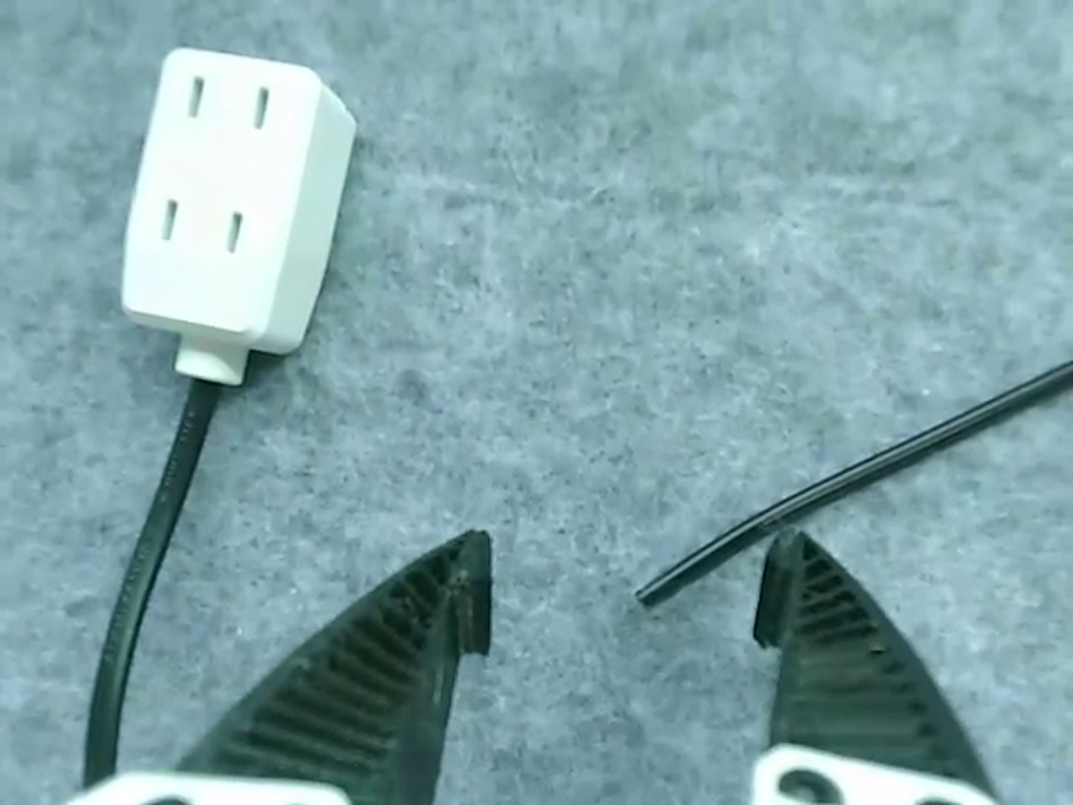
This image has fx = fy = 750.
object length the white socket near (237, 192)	5.8 cm
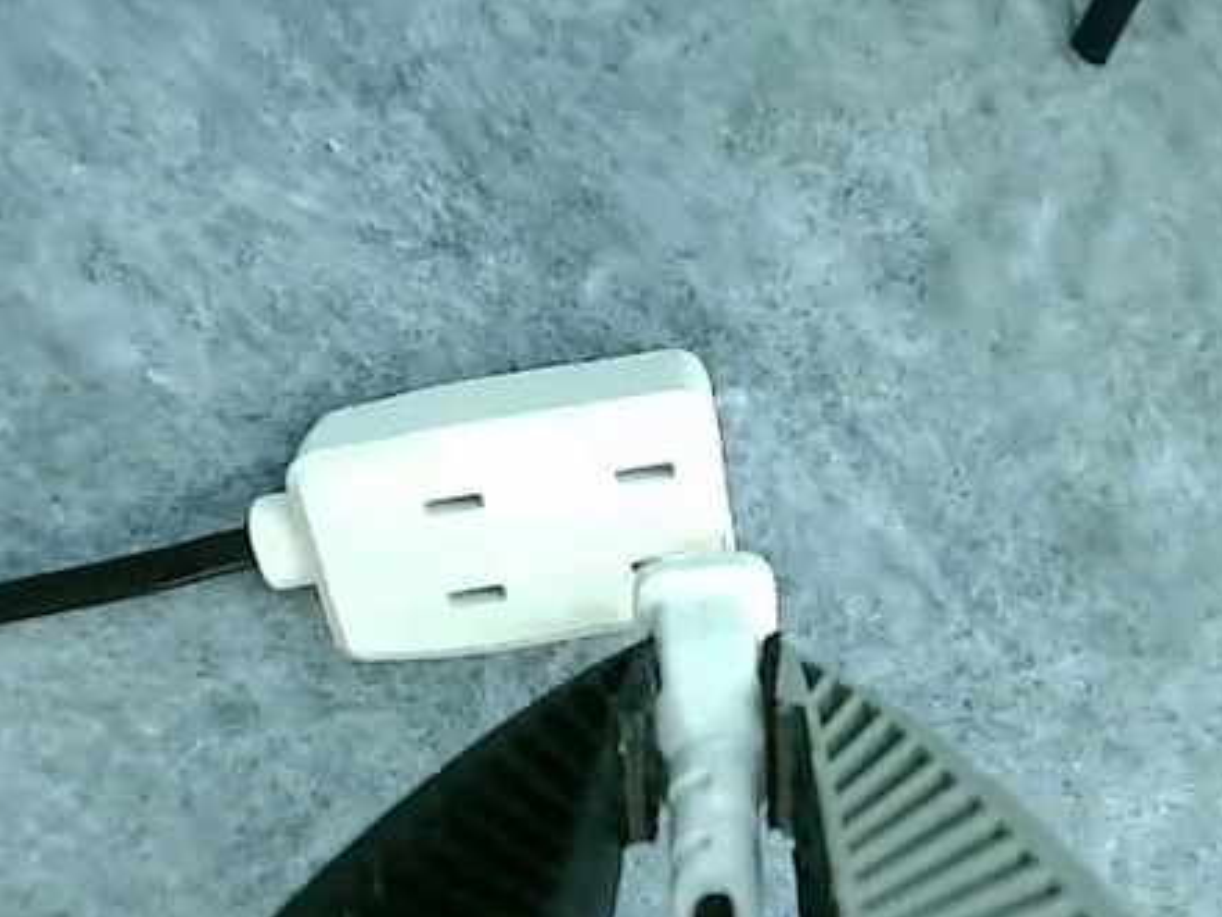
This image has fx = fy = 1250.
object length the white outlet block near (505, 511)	5.6 cm
